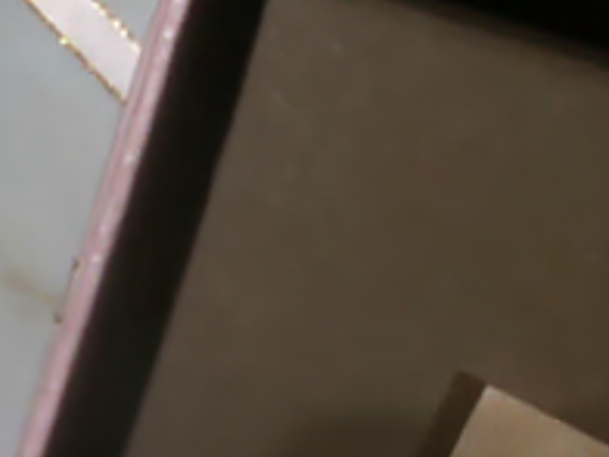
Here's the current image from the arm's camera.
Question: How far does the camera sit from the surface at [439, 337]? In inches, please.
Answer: 9.6 in

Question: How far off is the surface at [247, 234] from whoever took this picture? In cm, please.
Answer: 24.3 cm

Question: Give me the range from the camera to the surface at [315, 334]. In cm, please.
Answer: 24.3 cm

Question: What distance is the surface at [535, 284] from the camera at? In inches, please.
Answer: 9.6 in

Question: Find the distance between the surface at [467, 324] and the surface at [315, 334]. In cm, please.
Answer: 2.6 cm

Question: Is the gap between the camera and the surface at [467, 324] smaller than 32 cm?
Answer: Yes

